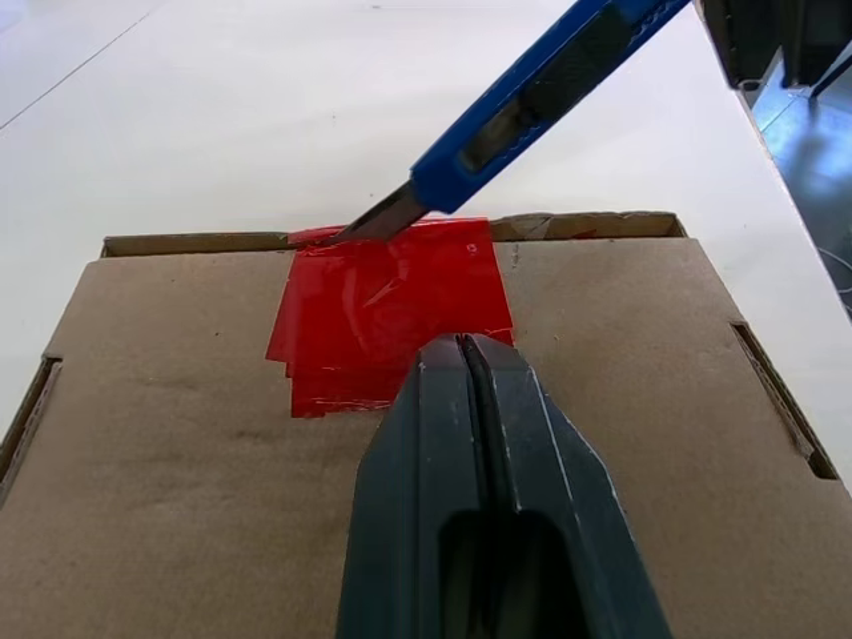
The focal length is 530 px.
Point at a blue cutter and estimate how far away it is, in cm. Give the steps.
Pixel: (533, 100)
Edge pixels: (485, 91), (531, 143)
Apparent span = √((531 − 485)² + (143 − 91)²) = 69 px
Physical span ≈ 1.4 cm
Depth = focal length × physical span / apparent span = 530 × 1.4 / 69 = 10.8 cm
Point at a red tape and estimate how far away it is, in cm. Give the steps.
Pixel: (389, 308)
Edge pixels: (270, 344), (502, 290)
Apparent span = √((502 − 270)² + (344 − 290)²) = 238 px
Physical span ≈ 5.2 cm
Depth = focal length × physical span / apparent span = 530 × 5.2 / 238 = 11.6 cm
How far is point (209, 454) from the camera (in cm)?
9.5
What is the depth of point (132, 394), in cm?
10.3
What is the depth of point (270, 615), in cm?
7.7
